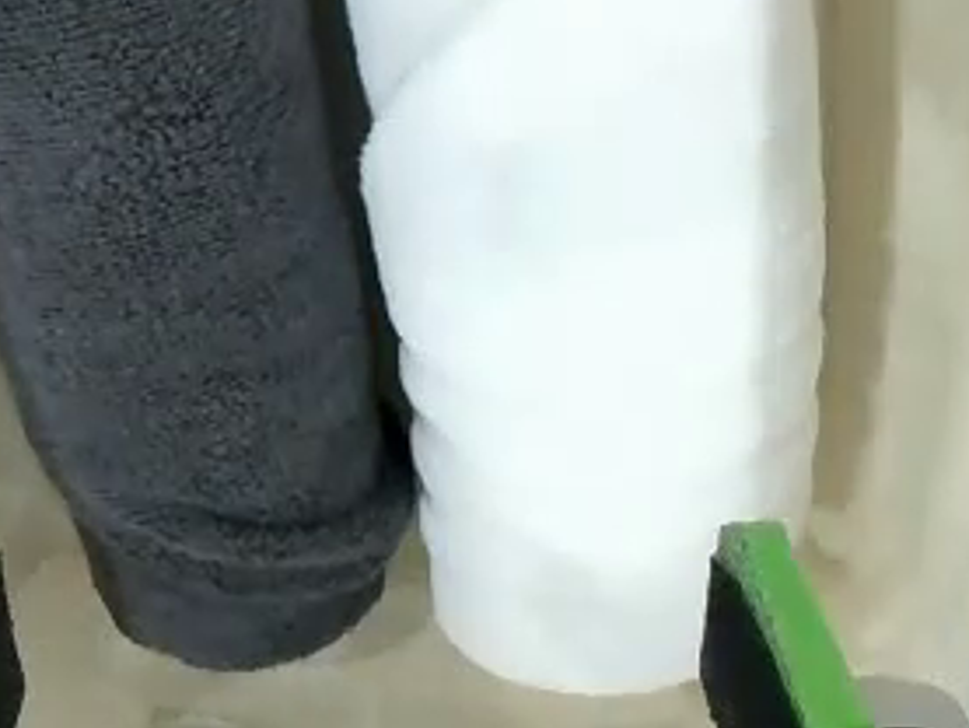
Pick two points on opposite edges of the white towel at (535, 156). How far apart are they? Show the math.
Physical size ≈ 8.3 cm
Endpoints: (360, 178), (815, 121)
Apparent size = sqrt((815 - 360)^2 + (178 - 121)^2) = 459 px
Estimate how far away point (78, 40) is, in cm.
20.9
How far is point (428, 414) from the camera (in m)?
0.247
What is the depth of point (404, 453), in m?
0.274
